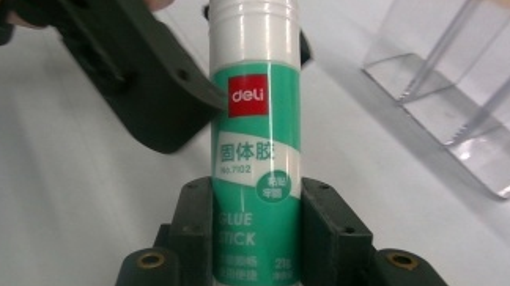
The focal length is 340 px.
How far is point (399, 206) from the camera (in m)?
0.184
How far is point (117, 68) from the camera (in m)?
0.079
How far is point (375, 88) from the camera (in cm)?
23.8
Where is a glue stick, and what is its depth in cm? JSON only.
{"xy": [254, 29], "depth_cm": 8.5}
